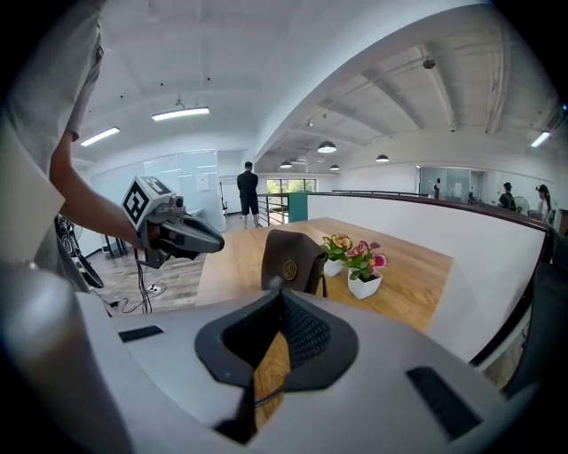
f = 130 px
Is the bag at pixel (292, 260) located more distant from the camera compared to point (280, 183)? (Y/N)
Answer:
N
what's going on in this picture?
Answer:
a gripper is over a wooden table with a dark brown bag and small potted flowers on it, while someone on the left holds another gripper device and a few people are in the background of a bright, open office.
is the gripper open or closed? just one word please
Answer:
open
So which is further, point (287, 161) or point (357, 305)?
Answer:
point (287, 161)
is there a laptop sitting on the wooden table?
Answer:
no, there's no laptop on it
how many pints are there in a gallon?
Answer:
8 pints
